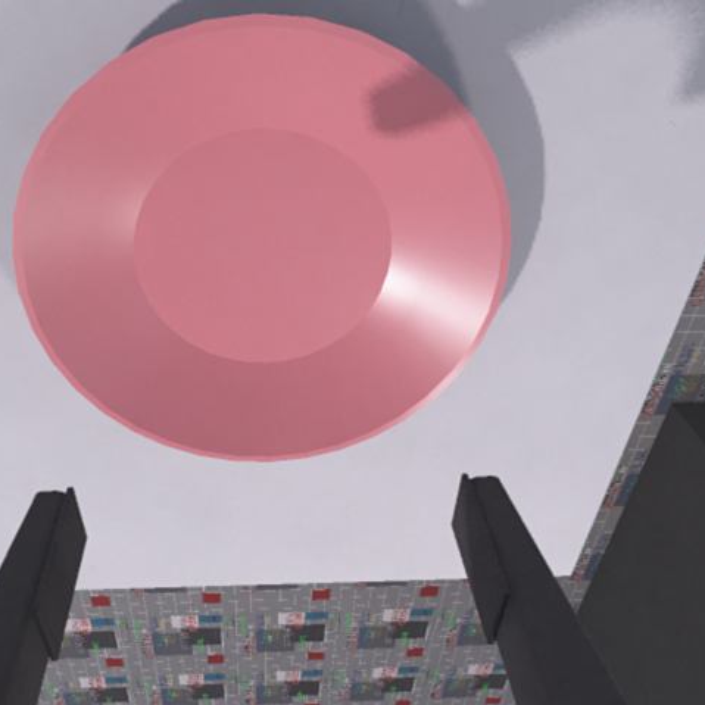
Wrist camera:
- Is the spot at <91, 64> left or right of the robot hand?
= left
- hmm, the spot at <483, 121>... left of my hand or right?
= right
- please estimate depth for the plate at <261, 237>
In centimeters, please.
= 23.8
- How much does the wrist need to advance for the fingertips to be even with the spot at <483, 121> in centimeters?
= 12.7
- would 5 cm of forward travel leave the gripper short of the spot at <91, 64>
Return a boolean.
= True
